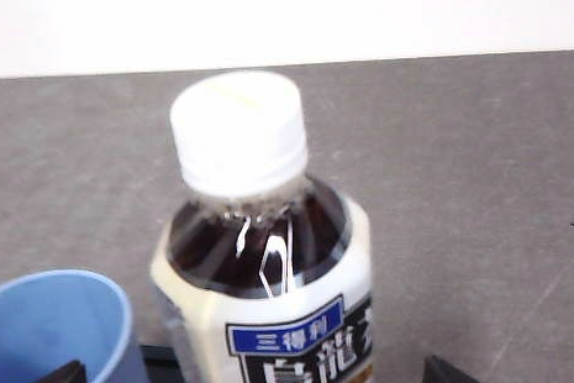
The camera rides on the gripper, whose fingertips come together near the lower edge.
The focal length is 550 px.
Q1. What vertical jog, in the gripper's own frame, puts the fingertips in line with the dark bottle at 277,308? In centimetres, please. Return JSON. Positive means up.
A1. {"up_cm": 1}

